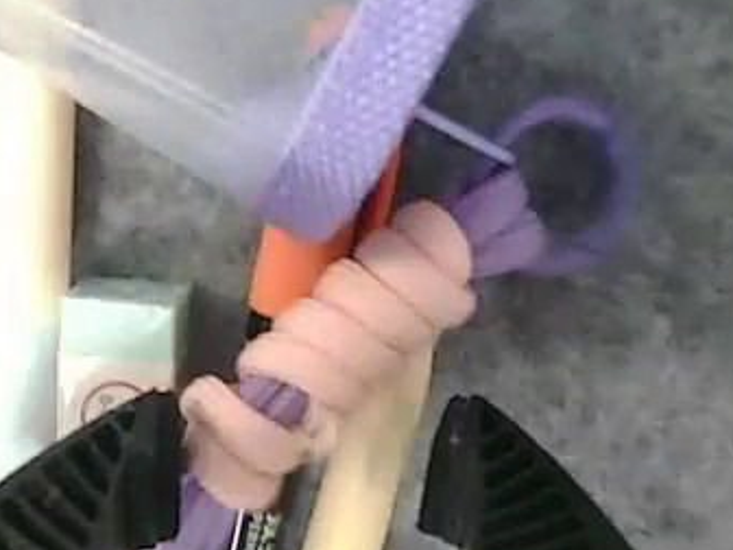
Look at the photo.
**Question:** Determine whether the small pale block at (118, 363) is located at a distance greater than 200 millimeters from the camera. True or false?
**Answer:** false

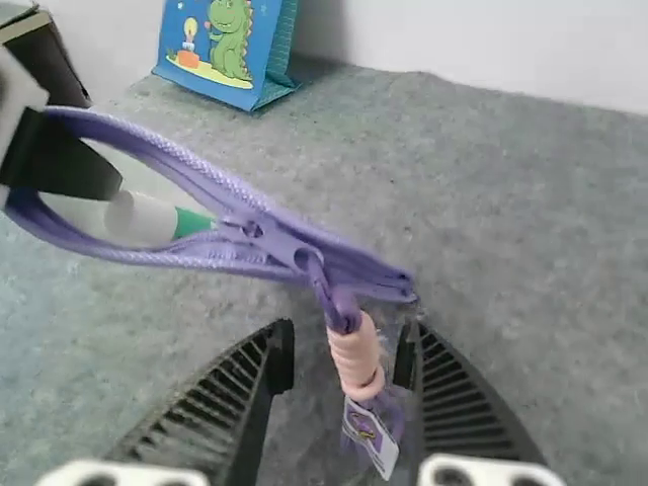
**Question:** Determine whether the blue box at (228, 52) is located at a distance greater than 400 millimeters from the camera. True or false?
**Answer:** true

